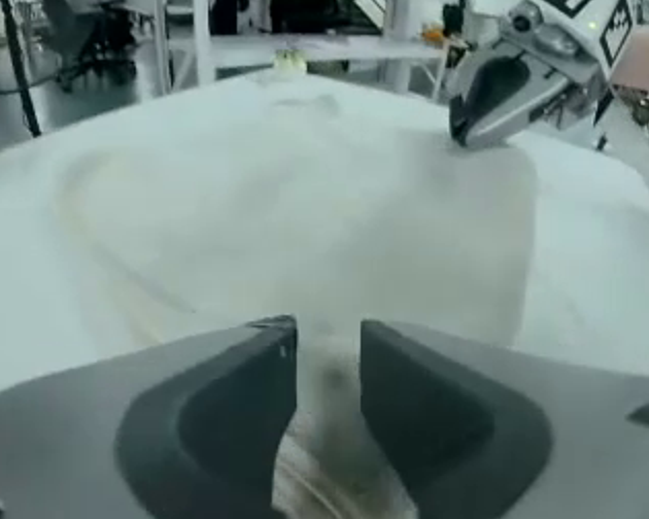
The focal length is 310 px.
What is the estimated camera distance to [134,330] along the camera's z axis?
0.504 ft

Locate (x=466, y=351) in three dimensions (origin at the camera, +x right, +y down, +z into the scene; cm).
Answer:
(4.1, 2.8, 8.9)

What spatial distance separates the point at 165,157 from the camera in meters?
0.28

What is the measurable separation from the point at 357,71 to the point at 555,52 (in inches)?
111.80

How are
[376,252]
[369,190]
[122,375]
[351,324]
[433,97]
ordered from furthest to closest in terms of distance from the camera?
[433,97]
[369,190]
[376,252]
[351,324]
[122,375]

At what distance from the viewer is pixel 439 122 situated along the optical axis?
1.323 feet

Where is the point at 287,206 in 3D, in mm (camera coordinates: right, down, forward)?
(-29, -40, 239)

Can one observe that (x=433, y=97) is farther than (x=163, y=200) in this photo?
Yes

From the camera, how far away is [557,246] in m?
0.22

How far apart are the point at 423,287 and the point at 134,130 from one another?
355mm

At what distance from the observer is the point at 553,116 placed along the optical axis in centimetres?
23.8

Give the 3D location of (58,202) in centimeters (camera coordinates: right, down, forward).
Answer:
(-22.3, -3.4, 21.3)

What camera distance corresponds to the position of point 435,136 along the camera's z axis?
360 mm

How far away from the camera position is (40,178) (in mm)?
233

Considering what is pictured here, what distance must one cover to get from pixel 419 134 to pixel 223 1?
261.3 cm

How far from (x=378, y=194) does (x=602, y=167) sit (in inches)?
13.93

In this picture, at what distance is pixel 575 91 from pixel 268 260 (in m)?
0.28

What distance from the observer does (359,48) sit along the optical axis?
1504 mm

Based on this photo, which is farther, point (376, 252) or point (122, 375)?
point (376, 252)

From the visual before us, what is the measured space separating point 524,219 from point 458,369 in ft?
0.74

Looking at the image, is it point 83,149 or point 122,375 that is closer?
point 122,375

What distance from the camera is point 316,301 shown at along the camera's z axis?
178 mm

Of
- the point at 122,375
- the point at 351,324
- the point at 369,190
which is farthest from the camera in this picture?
the point at 369,190
